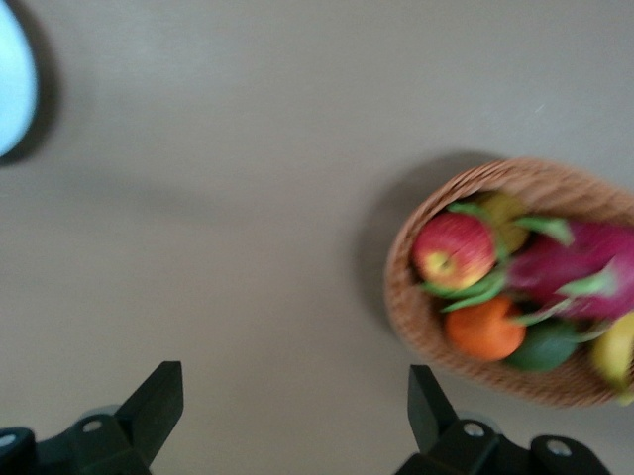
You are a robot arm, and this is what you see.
Which direction, left or right, do you sweep the red apple to get it farther from the gripper, as the camera sees it? Answer: right
Splitting the image down the middle and listing items per half, on which half's list, left or right, does the red apple appear? Answer: right
In normalised coordinates running from -1 at the left edge to +1 at the right edge, is the light blue plate seen at (18,74)'s horizontal coordinate negative or positive? Answer: negative
